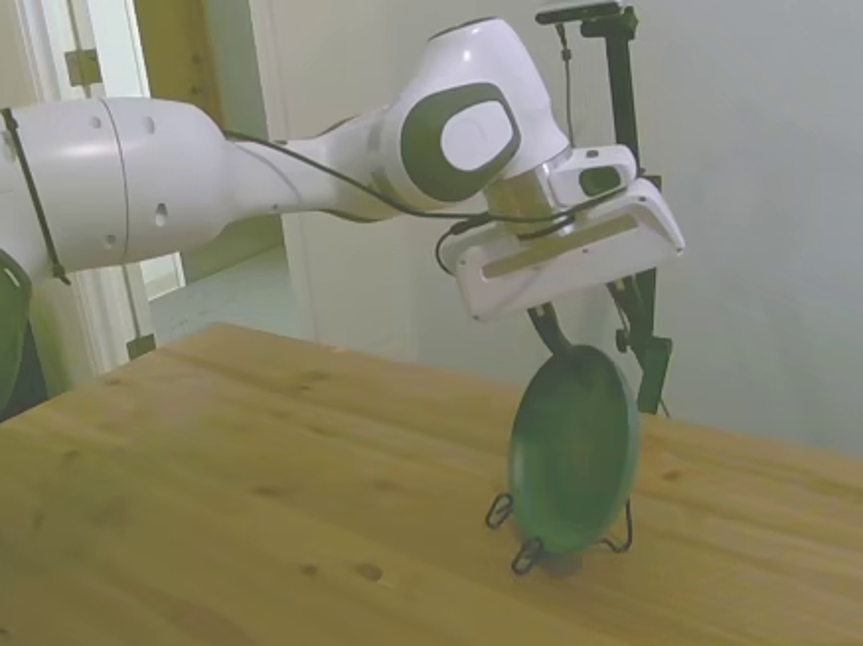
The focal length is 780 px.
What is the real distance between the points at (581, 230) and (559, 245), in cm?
2.3
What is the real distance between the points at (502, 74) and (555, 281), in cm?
19.2
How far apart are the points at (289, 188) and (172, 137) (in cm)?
18.3
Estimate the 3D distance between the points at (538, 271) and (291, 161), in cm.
24.0
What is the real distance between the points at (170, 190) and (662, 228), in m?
0.41
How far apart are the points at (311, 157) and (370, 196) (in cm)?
6.5
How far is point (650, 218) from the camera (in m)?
0.64
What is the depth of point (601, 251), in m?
0.67
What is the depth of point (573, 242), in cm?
67.2
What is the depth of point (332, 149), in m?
0.67
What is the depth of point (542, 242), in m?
0.68
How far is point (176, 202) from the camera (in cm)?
47.6
